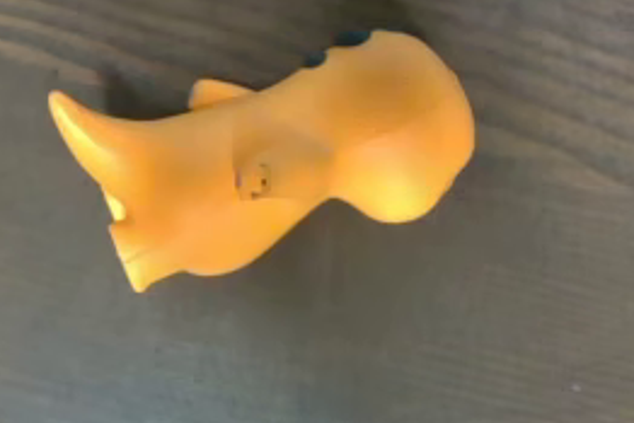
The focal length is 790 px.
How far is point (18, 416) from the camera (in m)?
0.313
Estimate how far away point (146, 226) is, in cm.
26.4
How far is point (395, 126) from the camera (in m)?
0.268
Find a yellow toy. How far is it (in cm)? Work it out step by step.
Pixel: (214, 175)
Edge pixels: (102, 190), (469, 112)
Span in the image = √((469 - 102)² + (190 - 112)²) = 375 px
Real span ≈ 13.0 cm
Depth = focal length · real span / span in the image = 790 · 13.0 / 375 = 27.4 cm
